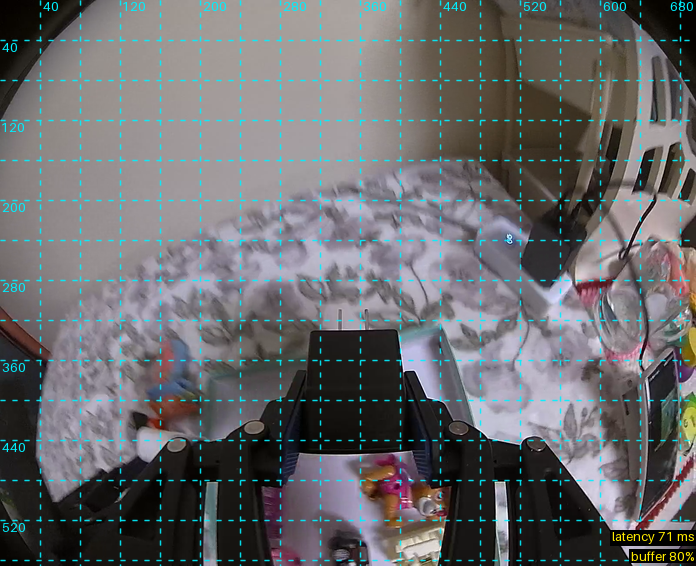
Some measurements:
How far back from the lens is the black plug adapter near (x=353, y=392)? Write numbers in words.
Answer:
ten centimetres
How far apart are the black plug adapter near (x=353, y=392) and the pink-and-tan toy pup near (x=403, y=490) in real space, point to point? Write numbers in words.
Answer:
twelve centimetres
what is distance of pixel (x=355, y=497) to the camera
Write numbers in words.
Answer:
eighteen centimetres
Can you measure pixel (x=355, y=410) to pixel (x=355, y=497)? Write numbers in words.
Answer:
fourteen centimetres
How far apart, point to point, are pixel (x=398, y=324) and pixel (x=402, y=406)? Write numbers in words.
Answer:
seventeen centimetres
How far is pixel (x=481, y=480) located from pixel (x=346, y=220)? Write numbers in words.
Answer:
thirty-five centimetres
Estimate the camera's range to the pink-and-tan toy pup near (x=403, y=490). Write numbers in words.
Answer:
fifteen centimetres
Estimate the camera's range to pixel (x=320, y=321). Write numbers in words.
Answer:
twenty-eight centimetres
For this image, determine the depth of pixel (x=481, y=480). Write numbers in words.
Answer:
five centimetres
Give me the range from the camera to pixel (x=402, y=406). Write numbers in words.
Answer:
nine centimetres
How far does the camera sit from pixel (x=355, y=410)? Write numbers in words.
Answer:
nine centimetres
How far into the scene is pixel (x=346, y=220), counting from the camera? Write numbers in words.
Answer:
thirty-six centimetres
